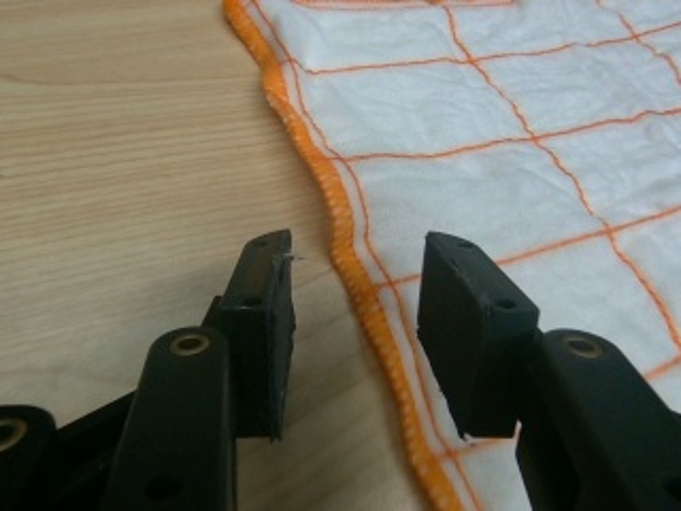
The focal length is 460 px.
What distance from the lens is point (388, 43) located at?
19.0 centimetres

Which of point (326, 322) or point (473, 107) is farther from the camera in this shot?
point (473, 107)

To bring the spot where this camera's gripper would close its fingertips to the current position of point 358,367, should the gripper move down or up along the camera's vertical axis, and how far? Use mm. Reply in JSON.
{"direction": "down", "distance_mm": 22}

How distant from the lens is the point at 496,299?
78 mm

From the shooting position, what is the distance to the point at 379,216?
14.7 centimetres

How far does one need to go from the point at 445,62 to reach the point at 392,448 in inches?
5.92

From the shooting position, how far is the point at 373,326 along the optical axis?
12.7 centimetres

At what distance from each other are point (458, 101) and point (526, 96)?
0.031m

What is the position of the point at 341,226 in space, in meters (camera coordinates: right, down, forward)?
(0.000, -0.009, 0.140)

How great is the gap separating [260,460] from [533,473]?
61 millimetres

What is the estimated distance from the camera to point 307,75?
16.8 cm

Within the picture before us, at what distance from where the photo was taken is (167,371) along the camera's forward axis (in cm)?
6.4

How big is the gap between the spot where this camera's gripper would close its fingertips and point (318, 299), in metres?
0.019

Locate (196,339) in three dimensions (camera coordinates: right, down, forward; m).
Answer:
(-0.023, 0.013, 0.071)

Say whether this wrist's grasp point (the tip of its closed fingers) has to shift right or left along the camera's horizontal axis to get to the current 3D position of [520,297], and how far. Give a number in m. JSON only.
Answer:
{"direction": "right", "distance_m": 0.027}

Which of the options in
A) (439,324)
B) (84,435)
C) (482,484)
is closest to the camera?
(84,435)

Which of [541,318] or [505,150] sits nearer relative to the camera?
[541,318]

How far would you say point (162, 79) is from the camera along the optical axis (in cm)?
15.6

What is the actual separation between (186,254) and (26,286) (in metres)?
0.041

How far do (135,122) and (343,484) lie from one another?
0.404ft

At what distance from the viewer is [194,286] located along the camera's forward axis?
12.3 centimetres

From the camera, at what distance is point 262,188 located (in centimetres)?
14.3

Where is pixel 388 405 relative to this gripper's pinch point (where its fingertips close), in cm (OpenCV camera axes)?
(0.9, 3.1, 0.5)

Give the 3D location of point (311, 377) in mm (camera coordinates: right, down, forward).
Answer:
(-7, 31, 118)

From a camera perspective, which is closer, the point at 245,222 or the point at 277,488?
the point at 277,488

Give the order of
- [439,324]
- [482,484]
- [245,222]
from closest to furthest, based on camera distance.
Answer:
[439,324], [482,484], [245,222]

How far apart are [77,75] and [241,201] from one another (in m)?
0.074
